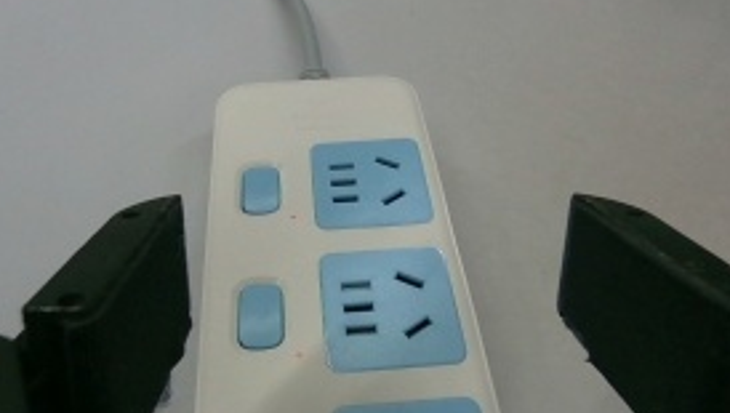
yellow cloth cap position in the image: not visible
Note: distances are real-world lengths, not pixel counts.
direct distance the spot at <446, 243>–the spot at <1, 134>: 185 mm
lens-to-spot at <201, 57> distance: 260 mm
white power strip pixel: <353, 313>
